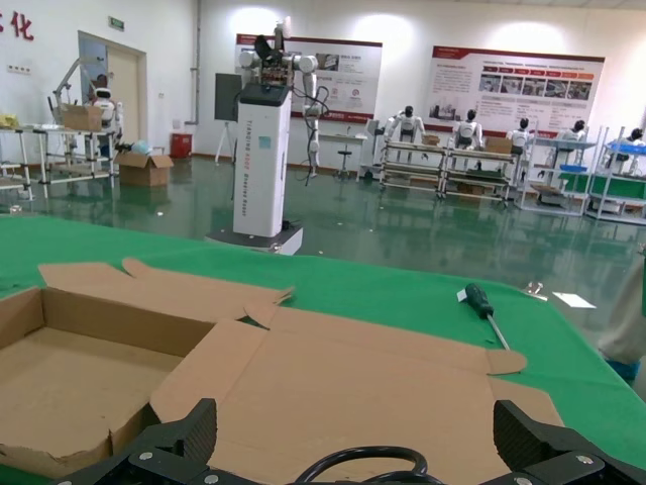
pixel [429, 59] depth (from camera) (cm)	591.4
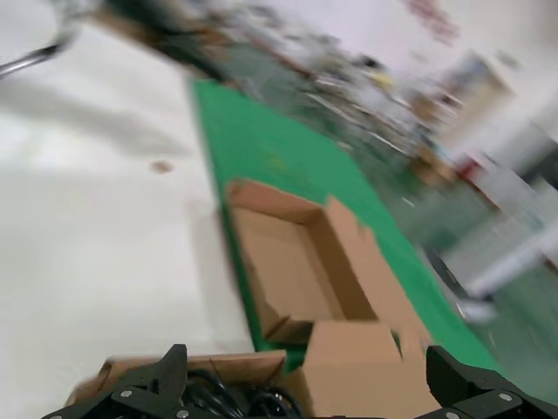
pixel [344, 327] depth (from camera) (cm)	41.1
